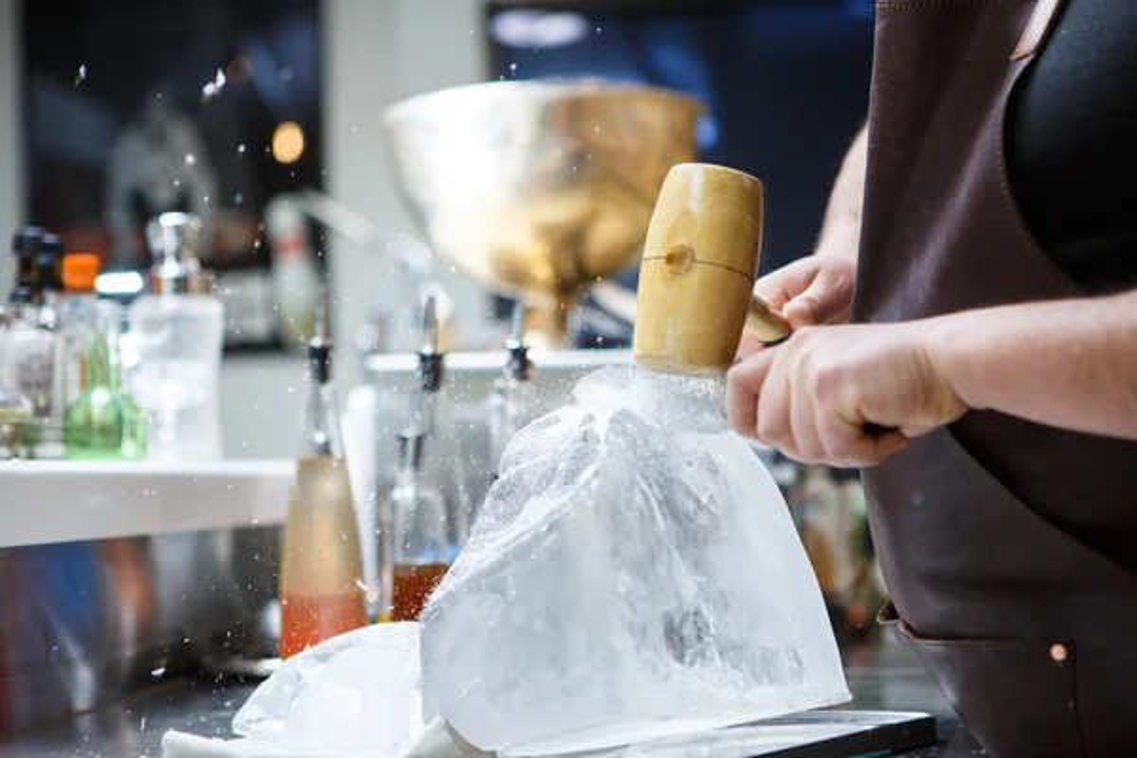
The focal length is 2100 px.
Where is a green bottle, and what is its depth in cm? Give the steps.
Position in the image: (105, 406)
Edges: (103, 319), (105, 459)
Apparent span = √((105 − 103)² + (459 − 319)²) = 140 px
Physical span ≈ 13.8 cm
Distance = focal length × physical span ÷ apparent span = 2100 × 13.8 ÷ 140 = 207.0 cm
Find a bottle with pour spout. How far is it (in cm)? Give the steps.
Position in the image: (319, 518)
Edges: (315, 643), (323, 294)
Apparent span = √((323 − 315)² + (643 − 294)²) = 349 px
Physical span ≈ 32.0 cm
Distance = focal length × physical span ÷ apparent span = 2100 × 32.0 ÷ 349 = 192.6 cm
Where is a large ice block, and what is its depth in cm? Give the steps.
Position in the image: (626, 584)
Edges: (425, 702), (777, 493)
Apparent span = √((777 − 425)² + (702 − 493)²) = 409 px
Physical span ≈ 27.8 cm
Distance = focal length × physical span ÷ apparent span = 2100 × 27.8 ÷ 409 = 142.7 cm
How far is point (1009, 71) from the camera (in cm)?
142.0
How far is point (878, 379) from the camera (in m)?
1.342
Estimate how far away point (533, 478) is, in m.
1.469
